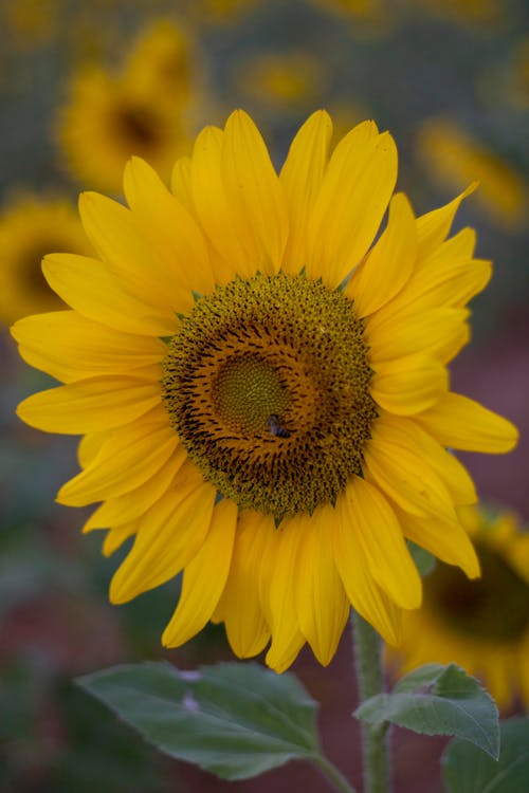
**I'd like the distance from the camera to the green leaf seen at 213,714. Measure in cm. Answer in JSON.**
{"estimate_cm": 62.3}

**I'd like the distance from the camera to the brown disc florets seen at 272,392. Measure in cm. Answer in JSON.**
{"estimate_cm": 56.9}

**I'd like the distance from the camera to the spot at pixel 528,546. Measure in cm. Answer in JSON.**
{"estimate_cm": 77.1}

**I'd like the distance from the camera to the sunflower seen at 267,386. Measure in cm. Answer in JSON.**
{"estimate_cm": 57.1}

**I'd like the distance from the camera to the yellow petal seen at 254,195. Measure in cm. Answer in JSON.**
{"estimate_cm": 55.0}

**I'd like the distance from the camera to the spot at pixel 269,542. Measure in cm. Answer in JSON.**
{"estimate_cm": 56.8}

